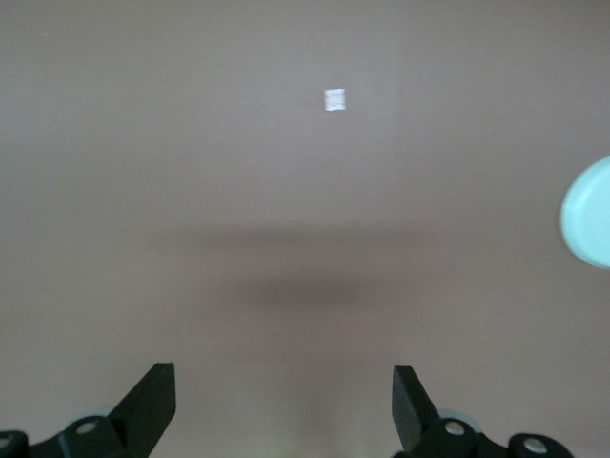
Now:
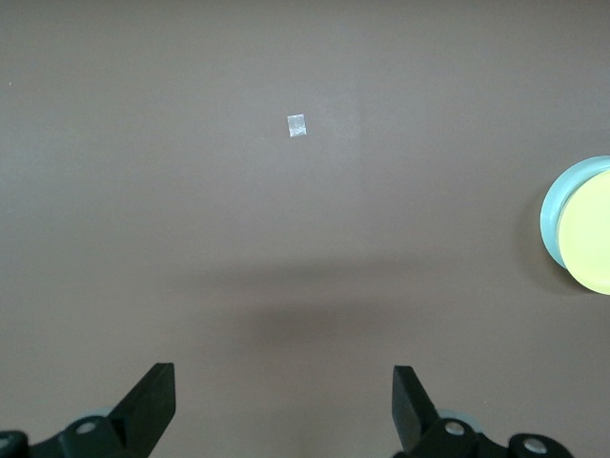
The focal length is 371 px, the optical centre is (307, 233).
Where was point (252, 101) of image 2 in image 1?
[292, 72]
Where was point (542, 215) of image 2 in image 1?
[566, 205]
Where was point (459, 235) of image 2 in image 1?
[484, 219]
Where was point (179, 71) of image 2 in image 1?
[220, 34]
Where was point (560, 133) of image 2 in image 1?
[595, 125]
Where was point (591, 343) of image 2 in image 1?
[595, 329]
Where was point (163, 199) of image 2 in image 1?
[197, 165]
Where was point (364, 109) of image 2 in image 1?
[404, 88]
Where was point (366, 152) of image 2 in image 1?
[401, 131]
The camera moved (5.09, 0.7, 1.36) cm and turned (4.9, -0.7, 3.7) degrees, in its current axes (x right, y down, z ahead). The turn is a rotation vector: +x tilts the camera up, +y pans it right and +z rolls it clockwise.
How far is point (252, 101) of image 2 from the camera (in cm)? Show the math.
Same point in image 1: (292, 72)
Lens distortion: small
Corrected for the turn = (292, 72) rotated by (-4.9, 0.7, -3.7) degrees = (288, 110)
Disparity in x = 288 − 252 = 36 px
Pixels from centre = 288 − 307 = -19 px
Depth = (focal length × move right − pixels from centre × move ahead) / disparity = (371 × 5.09 − (-19) × 1.36) / 36 = (1888.39 − (-25.84)) / 36 = 1914.23 / 36 = 53.2 cm
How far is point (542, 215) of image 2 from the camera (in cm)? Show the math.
Same point in image 1: (566, 205)
Lens distortion: small
Corrected for the turn = (566, 205) rotated by (-4.9, 0.7, -3.7) degrees = (570, 220)
Disparity in x = 570 − 542 = 28 px
Pixels from centre = 570 − 307 = 263 px
Depth = (focal length × move right − pixels from centre × move ahead) / disparity = (371 × 5.09 − 263 × 1.36) / 28 = (1888.39 − 357.68) / 28 = 1530.71 / 28 = 54.7 cm
